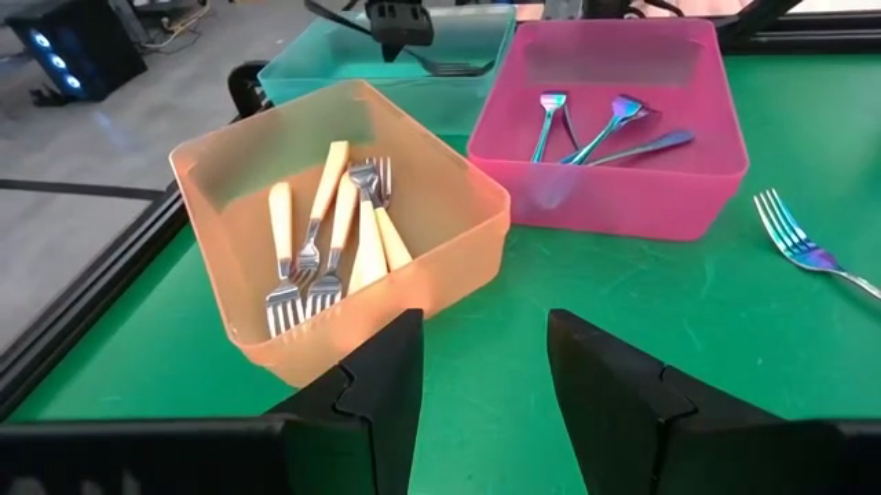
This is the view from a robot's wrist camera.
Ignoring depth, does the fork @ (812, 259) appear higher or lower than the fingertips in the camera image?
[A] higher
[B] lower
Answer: [A] higher
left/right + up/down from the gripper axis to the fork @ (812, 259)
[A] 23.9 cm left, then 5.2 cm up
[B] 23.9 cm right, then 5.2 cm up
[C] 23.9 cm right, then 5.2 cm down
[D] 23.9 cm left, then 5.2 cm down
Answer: [C] 23.9 cm right, then 5.2 cm down
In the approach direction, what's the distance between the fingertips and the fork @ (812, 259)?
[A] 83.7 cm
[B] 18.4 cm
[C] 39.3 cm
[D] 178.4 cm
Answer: [B] 18.4 cm
